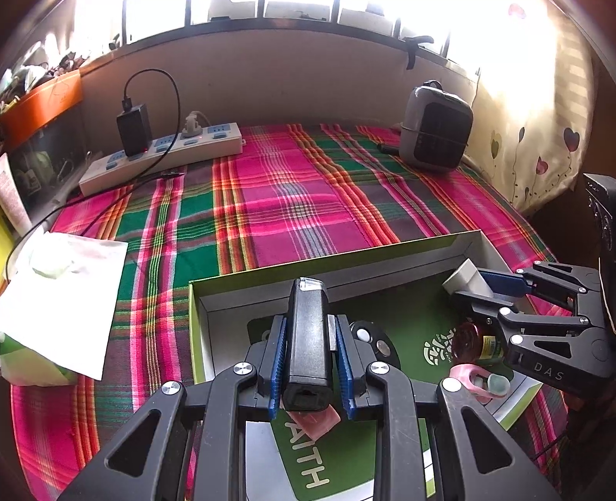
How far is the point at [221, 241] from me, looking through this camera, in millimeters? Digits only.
188
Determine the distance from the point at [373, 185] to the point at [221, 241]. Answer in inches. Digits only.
7.5
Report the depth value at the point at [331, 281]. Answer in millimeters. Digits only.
156
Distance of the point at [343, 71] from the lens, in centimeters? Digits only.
37.5
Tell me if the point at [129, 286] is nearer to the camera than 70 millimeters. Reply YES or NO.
NO
